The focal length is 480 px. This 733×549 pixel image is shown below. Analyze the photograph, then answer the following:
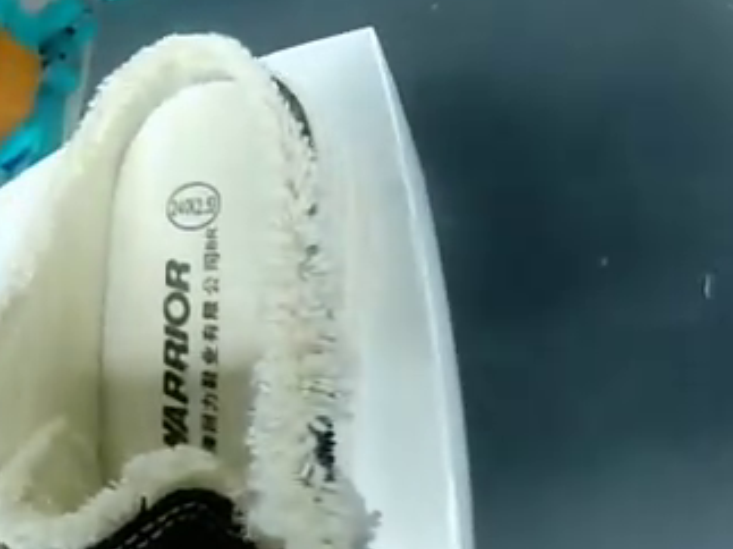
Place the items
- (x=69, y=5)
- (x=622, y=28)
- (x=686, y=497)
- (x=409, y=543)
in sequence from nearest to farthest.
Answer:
(x=409, y=543) → (x=686, y=497) → (x=622, y=28) → (x=69, y=5)

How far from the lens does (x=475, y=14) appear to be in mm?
345

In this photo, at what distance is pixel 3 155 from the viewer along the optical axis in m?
1.33

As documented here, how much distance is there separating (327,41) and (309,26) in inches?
9.01

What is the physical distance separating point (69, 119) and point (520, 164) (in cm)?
187.8

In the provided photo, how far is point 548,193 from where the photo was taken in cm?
29.5

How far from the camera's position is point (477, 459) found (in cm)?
26.1

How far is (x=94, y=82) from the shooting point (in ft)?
1.45

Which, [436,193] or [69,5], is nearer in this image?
[436,193]

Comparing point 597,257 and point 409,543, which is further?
point 597,257

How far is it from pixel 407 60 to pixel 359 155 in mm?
220

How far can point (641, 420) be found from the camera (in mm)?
245

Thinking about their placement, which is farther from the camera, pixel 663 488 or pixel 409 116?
pixel 409 116

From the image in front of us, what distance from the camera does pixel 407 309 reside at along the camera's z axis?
149 mm

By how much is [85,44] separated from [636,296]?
2.16 meters

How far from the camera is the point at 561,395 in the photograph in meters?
0.26

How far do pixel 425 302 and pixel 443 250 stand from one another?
0.16 m

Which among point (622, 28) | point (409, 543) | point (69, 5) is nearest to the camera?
point (409, 543)

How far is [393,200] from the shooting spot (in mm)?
160

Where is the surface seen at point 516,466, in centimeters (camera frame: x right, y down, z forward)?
(9.0, 10.8, 25.5)

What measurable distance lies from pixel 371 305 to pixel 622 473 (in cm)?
20.4

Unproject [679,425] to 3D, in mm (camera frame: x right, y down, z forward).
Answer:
(194, 80, 238)

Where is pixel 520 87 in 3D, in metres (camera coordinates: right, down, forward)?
(0.112, -0.140, 0.319)
